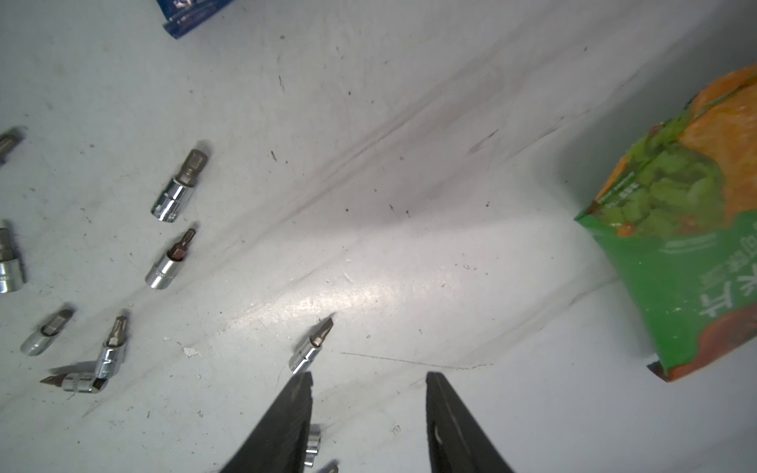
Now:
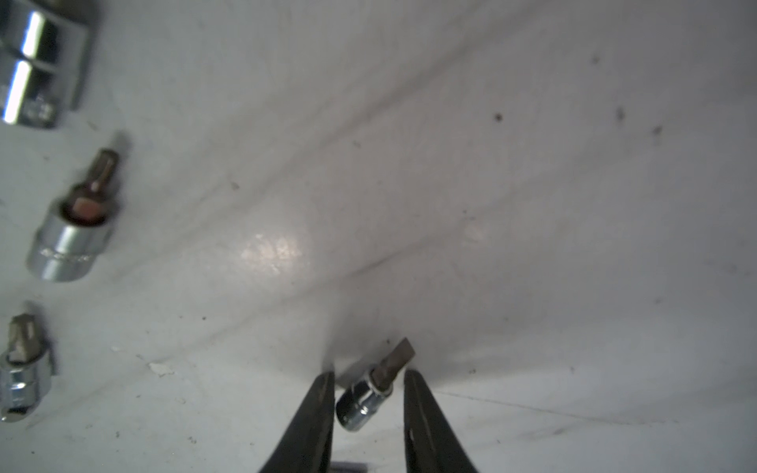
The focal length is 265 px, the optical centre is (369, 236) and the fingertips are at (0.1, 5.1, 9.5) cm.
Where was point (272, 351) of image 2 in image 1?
[257, 332]
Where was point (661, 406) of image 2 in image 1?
[477, 353]
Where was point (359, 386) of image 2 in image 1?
[304, 347]
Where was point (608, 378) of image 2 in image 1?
[441, 335]
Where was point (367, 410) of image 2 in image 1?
[308, 359]
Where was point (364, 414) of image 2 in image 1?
[306, 361]
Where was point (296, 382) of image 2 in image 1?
[272, 354]
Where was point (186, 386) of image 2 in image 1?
[203, 364]
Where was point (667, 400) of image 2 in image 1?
[478, 348]
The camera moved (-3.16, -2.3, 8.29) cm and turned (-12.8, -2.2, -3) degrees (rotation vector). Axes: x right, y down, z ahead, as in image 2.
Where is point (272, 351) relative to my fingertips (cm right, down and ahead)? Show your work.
Same point in image 1: (257, 332)
Lens distortion: small
Corrected for the turn = (257, 332) rotated by (12.8, 2.2, 3) degrees = (271, 263)
Parallax in y = 263 - 351 = -88 px
Pixels from centre = 263 - 236 = 27 px
Depth = (focal length * move down - pixels from centre * move ahead) / parallax = (265 * (-2.3) - 27 * 8.29) / (-88) = (-609.5 - 223.83) / (-88) = -833.33 / (-88) = 9.5 cm
Right of the camera ≈ -3.5 cm
Down from the camera ≈ 3.8 cm
From the fingertips = (right, down, depth) - fingertips = (-3.5, 3.8, 9.5) - (0.1, 5.1, 9.5) = (-3.6, -1.3, 0.0) cm
Would closing now pinch that exact spot? maybe
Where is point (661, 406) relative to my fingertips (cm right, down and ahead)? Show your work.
Same point in image 1: (477, 353)
Lens distortion: small
Corrected for the turn = (477, 353) rotated by (12.8, 2.2, 3) degrees = (476, 294)
Parallax in x = 476 - 661 = -185 px
Pixels from centre = 476 - 369 = 107 px
Depth = (focal length * move right - pixels from centre * move ahead) / parallax = (265 * (-3.16) - 107 * 8.29) / (-185) = (-837.4 - 887.03) / (-185) = -1724.43 / (-185) = 9.3 cm
Right of the camera ≈ 10.3 cm
Down from the camera ≈ 5.6 cm
From the fingertips = (right, down, depth) - fingertips = (10.3, 5.6, 9.3) - (0.1, 5.1, 9.5) = (10.2, 0.5, -0.2) cm
Would closing now pinch that exact spot? no
